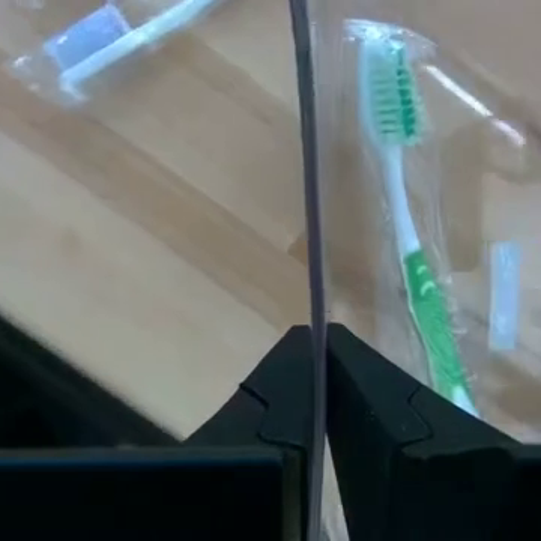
Question: width check, the green accent at (x=394, y=104) vs 30 mm: is it wider
Return a boolean.
Answer: false

Question: What would a ruler say the green accent at (x=394, y=104) is, lengthwise? Use a full sentence.
Answer: The overall length of the green accent at (x=394, y=104) works out to 33 mm.

Question: What is the distance between the camera and the green accent at (x=394, y=104)? Use a full sentence.
Answer: The z-distance from the camera to the green accent at (x=394, y=104) is 161 mm.

